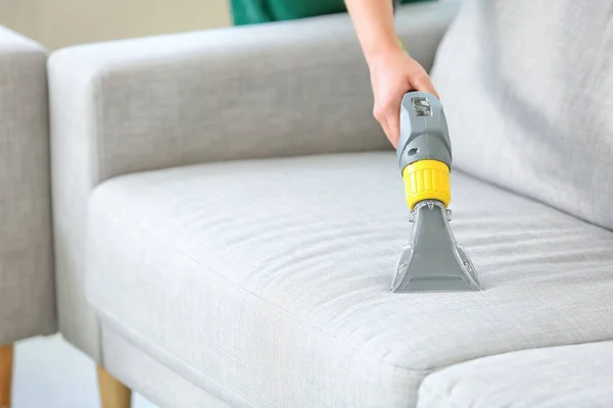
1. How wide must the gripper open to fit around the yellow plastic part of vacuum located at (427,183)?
0.2 feet.
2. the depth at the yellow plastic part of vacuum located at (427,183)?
7.0 feet.
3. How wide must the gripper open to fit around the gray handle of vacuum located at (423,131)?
0.2 feet.
